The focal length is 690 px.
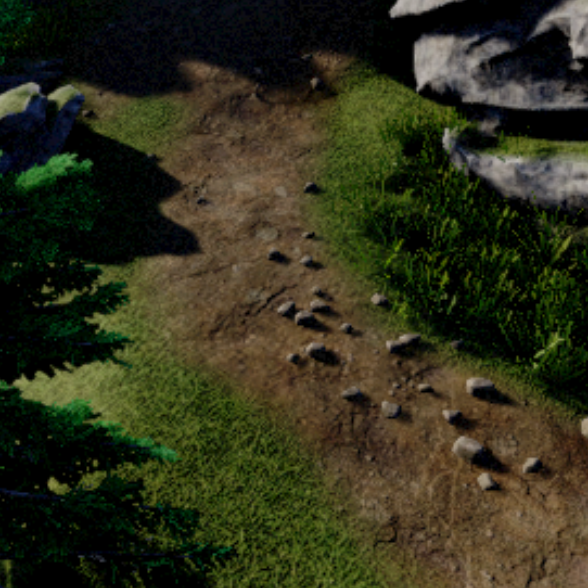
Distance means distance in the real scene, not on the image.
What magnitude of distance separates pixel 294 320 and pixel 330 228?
242cm

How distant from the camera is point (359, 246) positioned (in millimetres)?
10997

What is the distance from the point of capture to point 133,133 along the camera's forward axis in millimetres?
14029

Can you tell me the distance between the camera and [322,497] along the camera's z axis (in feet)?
26.1

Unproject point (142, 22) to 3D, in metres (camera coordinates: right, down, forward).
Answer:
(-3.94, -7.06, 17.07)

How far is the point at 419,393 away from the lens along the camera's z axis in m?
9.31

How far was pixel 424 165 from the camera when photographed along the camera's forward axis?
1347cm

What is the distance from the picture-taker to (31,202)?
14.4ft

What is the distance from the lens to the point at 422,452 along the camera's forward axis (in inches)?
339

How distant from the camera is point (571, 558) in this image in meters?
7.65

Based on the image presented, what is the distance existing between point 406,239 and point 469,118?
8.97 feet

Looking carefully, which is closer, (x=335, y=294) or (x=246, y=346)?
(x=246, y=346)

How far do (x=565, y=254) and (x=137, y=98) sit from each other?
9.03 m

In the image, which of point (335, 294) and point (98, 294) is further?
point (335, 294)

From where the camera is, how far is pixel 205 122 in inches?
570

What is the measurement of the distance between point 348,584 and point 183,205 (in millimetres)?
6996

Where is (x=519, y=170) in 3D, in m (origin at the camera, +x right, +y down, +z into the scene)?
(3.41, -2.01, 11.82)

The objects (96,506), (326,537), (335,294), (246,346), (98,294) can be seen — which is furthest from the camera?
(335,294)

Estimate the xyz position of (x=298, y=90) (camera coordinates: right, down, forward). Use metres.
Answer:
(0.01, -4.63, 15.65)

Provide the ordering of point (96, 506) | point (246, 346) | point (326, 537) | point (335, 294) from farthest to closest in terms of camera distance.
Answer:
1. point (335, 294)
2. point (246, 346)
3. point (326, 537)
4. point (96, 506)

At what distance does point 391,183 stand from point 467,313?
384 cm

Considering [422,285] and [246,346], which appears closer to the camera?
[246,346]

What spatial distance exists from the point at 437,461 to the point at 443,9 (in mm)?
7150
